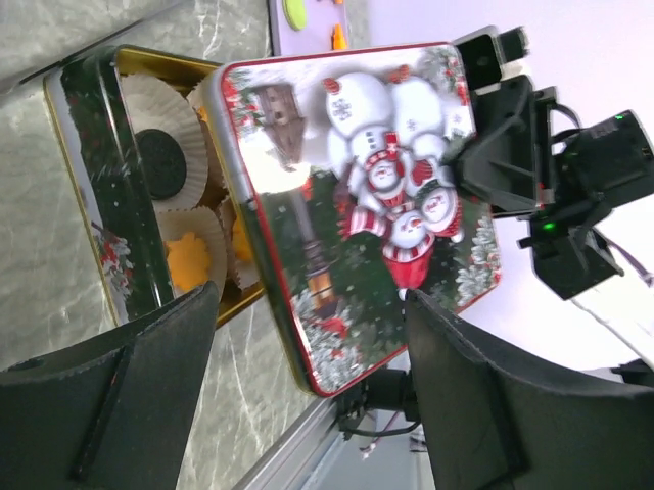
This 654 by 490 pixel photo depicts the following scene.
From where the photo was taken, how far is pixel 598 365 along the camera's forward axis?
0.747 meters

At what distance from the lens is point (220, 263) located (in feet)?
0.996

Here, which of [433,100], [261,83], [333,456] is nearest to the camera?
[261,83]

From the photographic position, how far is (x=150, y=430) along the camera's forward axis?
0.094 meters

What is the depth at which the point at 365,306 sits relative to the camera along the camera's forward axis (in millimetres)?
213

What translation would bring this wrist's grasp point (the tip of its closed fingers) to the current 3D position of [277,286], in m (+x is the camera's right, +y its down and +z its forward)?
(-0.017, 0.000, 0.039)

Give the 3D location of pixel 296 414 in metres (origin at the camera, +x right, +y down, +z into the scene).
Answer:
(-0.032, 0.188, 0.447)

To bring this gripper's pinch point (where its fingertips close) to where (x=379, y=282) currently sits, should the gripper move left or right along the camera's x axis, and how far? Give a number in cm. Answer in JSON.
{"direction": "right", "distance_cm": 3.5}

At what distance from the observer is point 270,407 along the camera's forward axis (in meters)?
0.401

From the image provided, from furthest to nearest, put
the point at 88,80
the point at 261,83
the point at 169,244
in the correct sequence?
the point at 169,244 → the point at 88,80 → the point at 261,83

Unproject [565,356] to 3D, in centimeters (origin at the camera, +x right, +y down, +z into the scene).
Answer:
(46.6, 21.2, 76.9)

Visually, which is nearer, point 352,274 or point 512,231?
point 352,274

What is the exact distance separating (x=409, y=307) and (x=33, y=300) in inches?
7.62

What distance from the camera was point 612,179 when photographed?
0.324 meters

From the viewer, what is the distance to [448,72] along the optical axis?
9.59 inches

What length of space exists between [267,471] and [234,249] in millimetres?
231

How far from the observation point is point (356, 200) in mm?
208

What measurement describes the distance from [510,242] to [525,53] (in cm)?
52.0

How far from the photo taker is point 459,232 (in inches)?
9.94

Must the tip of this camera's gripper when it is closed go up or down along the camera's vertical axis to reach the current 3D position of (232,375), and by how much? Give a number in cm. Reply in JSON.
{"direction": "down", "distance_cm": 9.4}

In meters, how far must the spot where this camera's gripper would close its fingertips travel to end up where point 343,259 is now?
0.059

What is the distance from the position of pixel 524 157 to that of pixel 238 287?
23.4 centimetres

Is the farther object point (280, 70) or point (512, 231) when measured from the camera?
point (512, 231)

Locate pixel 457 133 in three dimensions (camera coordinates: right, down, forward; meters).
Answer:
(0.082, -0.071, 0.249)

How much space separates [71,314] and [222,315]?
0.292ft

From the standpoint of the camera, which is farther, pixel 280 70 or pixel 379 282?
pixel 379 282
